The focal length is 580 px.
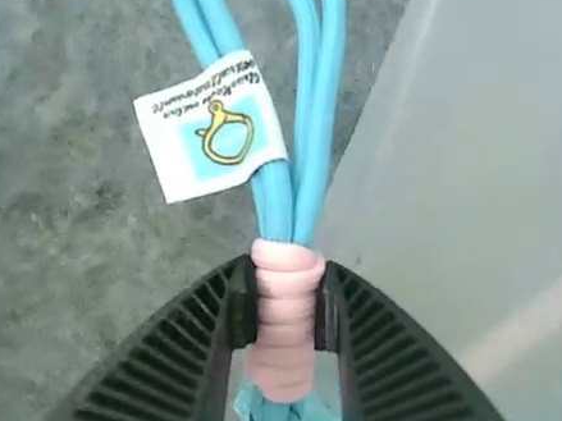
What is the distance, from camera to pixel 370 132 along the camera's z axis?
7.95 inches

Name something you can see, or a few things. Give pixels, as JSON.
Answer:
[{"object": "white tag", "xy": [213, 126]}]

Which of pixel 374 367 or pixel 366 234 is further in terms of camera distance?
pixel 366 234

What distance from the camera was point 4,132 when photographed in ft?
0.646

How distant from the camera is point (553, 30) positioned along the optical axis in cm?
20.5

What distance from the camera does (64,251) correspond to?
197 millimetres

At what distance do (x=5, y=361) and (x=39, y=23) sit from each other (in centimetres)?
11.1

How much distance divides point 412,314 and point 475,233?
0.037 metres

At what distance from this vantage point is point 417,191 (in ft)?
0.664

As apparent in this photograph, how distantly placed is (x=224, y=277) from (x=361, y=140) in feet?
0.325

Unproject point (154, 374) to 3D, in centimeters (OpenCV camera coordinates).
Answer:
(-2.0, 2.6, 9.4)

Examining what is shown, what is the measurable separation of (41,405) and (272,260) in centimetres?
11.5

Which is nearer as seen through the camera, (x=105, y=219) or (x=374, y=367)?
(x=374, y=367)

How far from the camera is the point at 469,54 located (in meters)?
0.204

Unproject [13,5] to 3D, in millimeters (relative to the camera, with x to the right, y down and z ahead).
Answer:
(-89, -68, 198)

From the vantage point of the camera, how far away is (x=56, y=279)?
0.197 m

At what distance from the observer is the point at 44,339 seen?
197 mm
